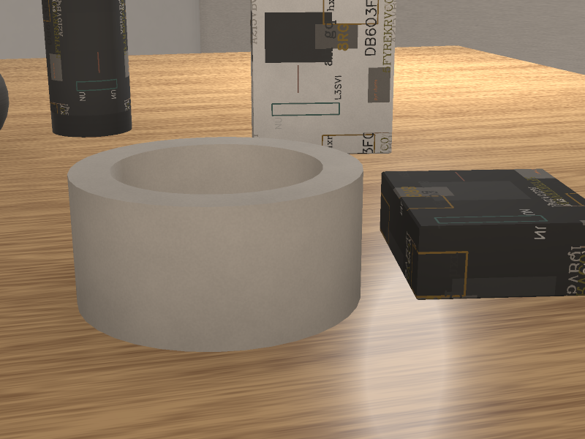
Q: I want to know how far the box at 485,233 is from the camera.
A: Approx. 31.5 centimeters.
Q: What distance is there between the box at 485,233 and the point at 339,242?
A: Approx. 5.8 centimeters.
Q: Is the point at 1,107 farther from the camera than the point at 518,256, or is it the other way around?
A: The point at 1,107.
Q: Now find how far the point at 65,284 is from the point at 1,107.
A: Approx. 24.2 centimeters.
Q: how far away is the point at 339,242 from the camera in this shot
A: Approx. 29.3 centimeters.
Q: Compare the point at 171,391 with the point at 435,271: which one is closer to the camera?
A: The point at 171,391.
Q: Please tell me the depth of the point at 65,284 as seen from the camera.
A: Approx. 33.7 centimeters.
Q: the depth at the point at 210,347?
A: Approx. 28.0 centimeters.
